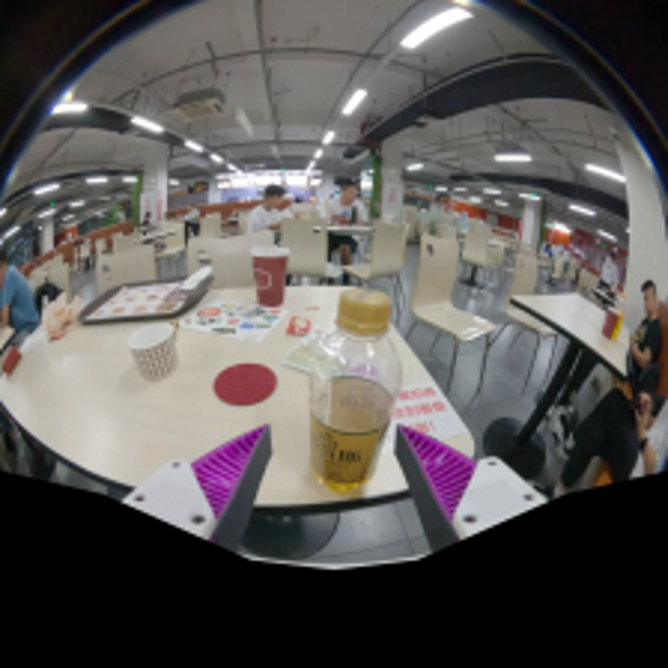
Planning a pinch grasp on the bottle at pixel (356, 371): how wide is it, in m? Just the number.
0.053

ok so the round red coaster at pixel (243, 383) and the red cup at pixel (269, 263), which one is further away from the camera in this shot
red cup

Which of these is closer to the viewer: the bottle at pixel (356, 371) or the dark tray at pixel (195, 296)?
bottle

